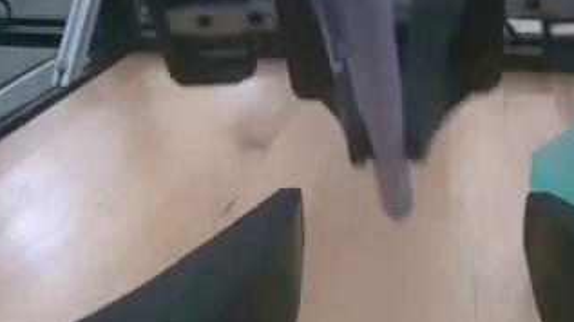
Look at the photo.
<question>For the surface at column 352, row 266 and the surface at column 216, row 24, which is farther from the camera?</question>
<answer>surface at column 352, row 266</answer>
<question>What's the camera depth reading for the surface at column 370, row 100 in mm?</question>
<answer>148</answer>
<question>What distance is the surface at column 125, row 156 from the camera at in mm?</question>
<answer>492</answer>
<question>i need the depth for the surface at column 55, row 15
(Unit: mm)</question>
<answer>777</answer>
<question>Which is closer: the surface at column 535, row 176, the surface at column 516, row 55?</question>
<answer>surface at column 535, row 176</answer>
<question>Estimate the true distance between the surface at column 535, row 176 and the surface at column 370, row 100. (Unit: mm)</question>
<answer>202</answer>
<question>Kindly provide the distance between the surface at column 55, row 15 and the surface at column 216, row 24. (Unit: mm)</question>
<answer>640</answer>
